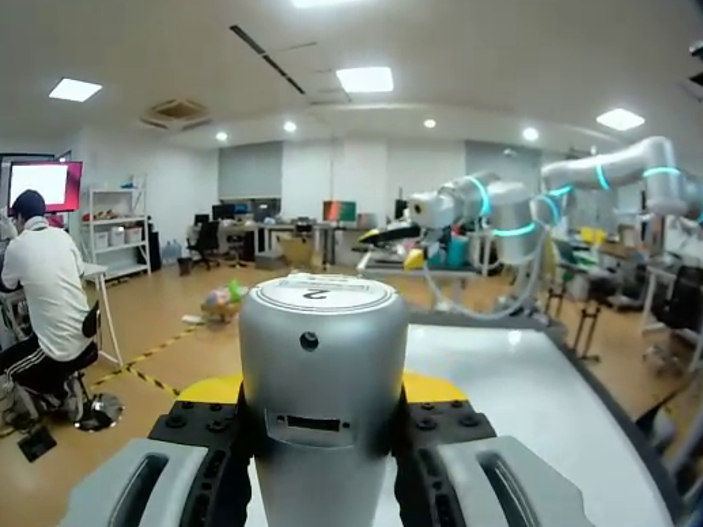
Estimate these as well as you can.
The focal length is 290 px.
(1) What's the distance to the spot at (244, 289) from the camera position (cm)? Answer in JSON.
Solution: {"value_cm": 285.2}
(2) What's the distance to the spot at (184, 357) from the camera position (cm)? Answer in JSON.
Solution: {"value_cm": 181.1}
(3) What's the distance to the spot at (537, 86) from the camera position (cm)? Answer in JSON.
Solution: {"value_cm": 235.5}
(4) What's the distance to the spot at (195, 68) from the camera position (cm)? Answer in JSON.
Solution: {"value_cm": 216.5}
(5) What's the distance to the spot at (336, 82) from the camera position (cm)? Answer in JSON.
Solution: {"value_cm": 298.6}
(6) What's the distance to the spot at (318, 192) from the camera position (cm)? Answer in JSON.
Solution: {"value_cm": 519.2}
